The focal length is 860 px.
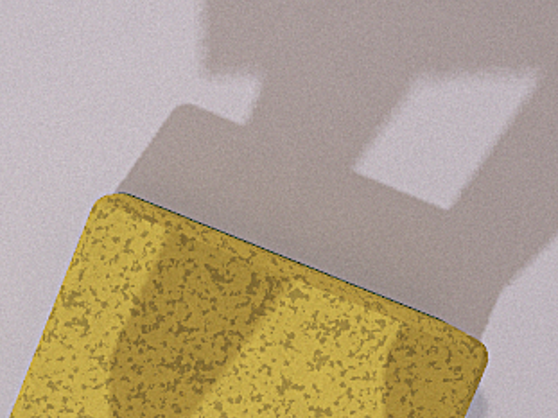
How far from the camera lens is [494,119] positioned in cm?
16.7

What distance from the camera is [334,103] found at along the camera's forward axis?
0.163m

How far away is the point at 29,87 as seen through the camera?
0.158 metres

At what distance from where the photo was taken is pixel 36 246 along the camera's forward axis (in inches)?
6.24
